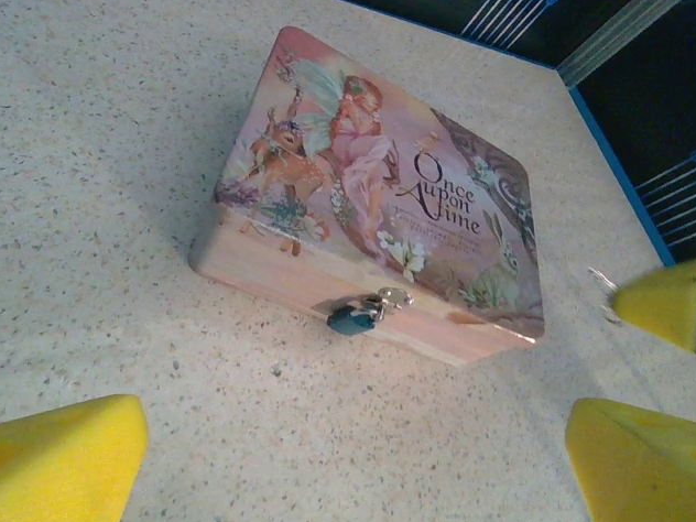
From the camera, how far is the pink picture tin at (371, 185)?
(a) 28.2 cm
(b) 7.1 cm
(c) 14.1 cm
(d) 3.6 cm
a
What's the as-the-crow-flies distance from the tiny dark bluish padlock at (355, 317) to the pink picture tin at (371, 185)?
(a) 1.9 cm
(b) 8.8 cm
(c) 4.1 cm
b
For this image, determine the depth of the tiny dark bluish padlock at (355, 317).
(a) 28.6 cm
(b) 18.7 cm
a
